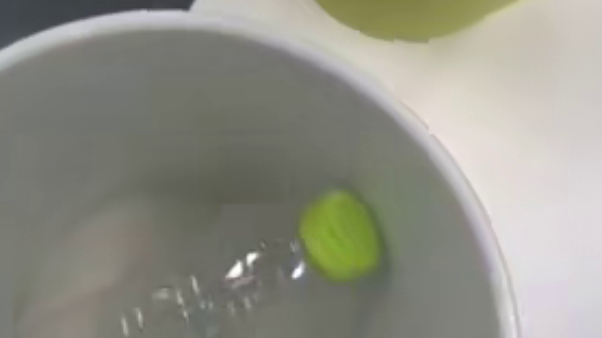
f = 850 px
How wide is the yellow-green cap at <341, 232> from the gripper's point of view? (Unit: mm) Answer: 28 mm
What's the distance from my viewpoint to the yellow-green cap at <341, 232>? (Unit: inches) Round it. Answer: 12 in
